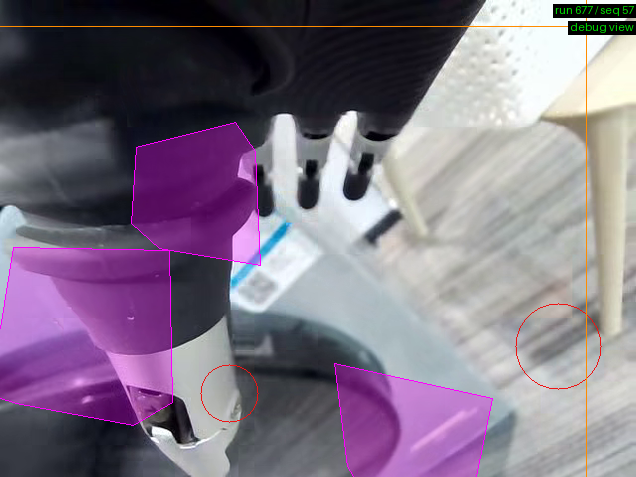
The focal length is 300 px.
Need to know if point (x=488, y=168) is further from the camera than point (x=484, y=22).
yes
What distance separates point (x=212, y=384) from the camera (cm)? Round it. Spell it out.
seven centimetres
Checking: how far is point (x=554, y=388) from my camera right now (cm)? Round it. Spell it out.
fifty-one centimetres
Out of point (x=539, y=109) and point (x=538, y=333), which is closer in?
point (x=539, y=109)
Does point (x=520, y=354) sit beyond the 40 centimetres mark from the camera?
yes
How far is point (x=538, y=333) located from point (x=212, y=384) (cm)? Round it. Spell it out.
sixty-seven centimetres
